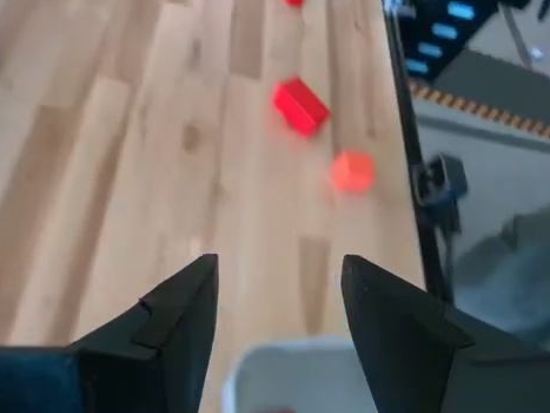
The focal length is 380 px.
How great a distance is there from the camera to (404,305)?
0.08m

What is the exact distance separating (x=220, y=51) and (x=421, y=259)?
13.00 inches

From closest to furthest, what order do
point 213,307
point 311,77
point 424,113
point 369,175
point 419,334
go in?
point 419,334 < point 213,307 < point 369,175 < point 311,77 < point 424,113

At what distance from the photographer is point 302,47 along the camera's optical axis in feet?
1.64

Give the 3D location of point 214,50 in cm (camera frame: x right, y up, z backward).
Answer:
(-7.3, 18.9, -45.7)

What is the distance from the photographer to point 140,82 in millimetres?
406

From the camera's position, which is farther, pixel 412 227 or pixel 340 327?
pixel 412 227

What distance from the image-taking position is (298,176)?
0.41m

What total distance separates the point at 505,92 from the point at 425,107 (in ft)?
1.80

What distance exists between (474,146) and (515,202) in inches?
11.85

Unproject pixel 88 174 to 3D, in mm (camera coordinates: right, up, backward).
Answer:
(-174, 30, -345)

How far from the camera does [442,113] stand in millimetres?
1841

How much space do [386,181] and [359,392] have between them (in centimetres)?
22.5

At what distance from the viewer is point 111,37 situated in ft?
1.39

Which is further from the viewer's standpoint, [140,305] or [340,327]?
[340,327]

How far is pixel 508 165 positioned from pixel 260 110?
1.75 metres

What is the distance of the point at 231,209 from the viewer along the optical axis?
1.214 feet

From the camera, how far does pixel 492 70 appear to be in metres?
2.10

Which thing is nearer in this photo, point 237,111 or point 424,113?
point 237,111

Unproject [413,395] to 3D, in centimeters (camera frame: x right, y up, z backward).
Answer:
(2.5, -3.5, -7.1)

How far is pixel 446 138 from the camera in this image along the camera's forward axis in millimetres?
1777

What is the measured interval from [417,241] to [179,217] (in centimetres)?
25.0

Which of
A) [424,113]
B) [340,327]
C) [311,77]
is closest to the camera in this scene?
[340,327]
